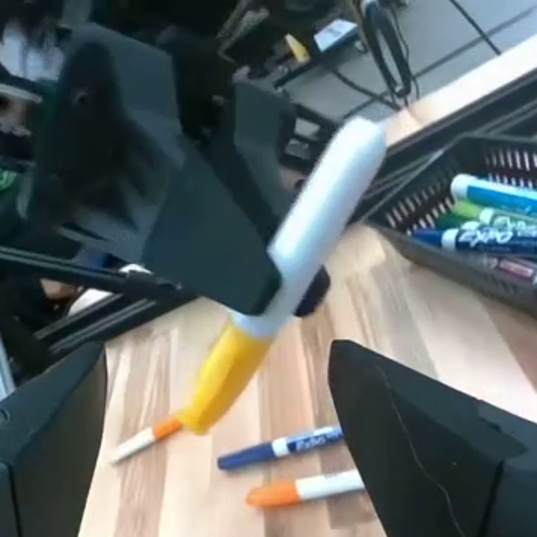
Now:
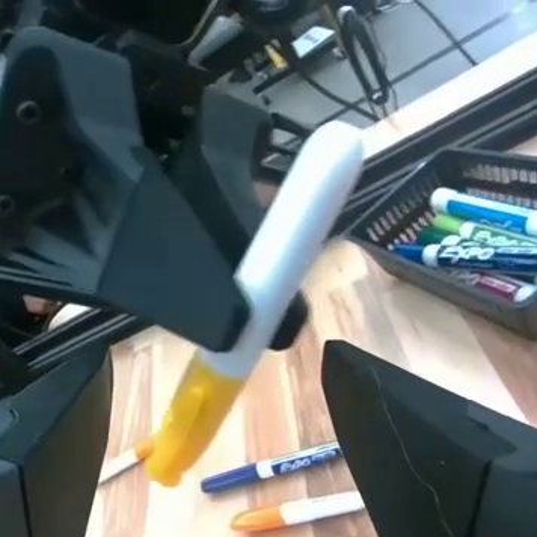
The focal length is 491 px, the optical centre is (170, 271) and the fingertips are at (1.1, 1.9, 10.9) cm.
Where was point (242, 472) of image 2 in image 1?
[257, 450]
